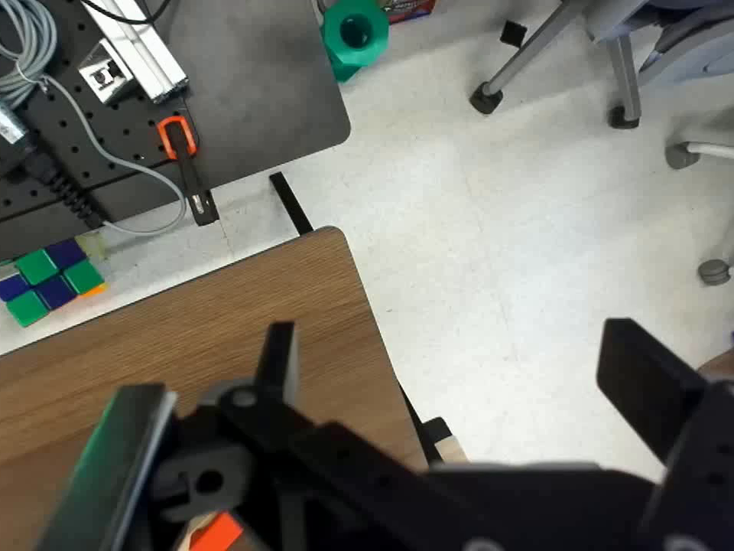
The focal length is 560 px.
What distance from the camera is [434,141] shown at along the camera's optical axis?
4.974 ft

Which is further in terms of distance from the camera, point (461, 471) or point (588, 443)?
point (588, 443)

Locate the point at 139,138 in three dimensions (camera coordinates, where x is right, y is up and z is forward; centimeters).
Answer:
(-23.4, 14.0, 57.2)

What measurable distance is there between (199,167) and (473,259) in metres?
1.130

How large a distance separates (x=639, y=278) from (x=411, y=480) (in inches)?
74.09

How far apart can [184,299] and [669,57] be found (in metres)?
1.052

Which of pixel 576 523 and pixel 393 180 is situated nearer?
pixel 576 523

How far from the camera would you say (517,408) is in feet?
5.730

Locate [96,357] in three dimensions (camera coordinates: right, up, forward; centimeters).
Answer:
(-29.0, -8.8, 59.6)

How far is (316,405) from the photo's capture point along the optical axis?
0.666 m

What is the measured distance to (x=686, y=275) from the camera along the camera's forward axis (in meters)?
1.808

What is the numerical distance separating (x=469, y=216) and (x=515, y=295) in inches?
11.22

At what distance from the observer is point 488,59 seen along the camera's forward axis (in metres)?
1.507

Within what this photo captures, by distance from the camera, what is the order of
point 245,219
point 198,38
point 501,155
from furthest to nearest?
point 501,155 > point 245,219 > point 198,38

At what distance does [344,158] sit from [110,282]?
0.667 metres

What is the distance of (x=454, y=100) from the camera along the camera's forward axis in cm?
150.7

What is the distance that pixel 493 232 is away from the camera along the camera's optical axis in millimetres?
1613

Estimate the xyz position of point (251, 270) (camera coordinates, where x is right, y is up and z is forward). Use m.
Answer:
(-0.130, 0.006, 0.626)

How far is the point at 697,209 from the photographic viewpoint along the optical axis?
1.771 metres

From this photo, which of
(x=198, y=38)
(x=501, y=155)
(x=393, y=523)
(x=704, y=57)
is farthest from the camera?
(x=501, y=155)

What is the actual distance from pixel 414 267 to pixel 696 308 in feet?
3.224

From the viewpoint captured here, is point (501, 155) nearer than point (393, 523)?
No

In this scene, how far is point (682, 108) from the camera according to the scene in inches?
66.42
